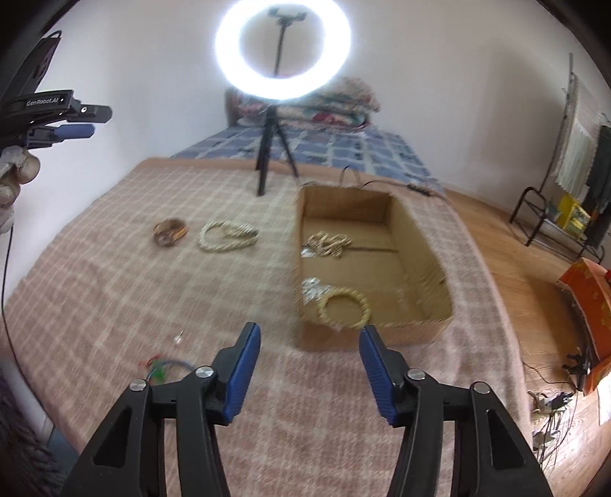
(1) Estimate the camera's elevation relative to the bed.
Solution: ~23.1 cm.
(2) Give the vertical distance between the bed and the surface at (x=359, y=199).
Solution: ~4.6 cm.
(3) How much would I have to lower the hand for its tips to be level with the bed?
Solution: ~11.5 cm.
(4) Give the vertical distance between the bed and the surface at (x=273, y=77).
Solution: ~24.3 cm.
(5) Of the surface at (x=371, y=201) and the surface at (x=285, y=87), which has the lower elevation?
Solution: The surface at (x=371, y=201).
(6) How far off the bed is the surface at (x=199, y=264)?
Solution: ~0.0 cm.
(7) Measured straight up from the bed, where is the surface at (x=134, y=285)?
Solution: ~0.0 cm.
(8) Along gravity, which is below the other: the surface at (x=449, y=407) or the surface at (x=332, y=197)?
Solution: The surface at (x=332, y=197).
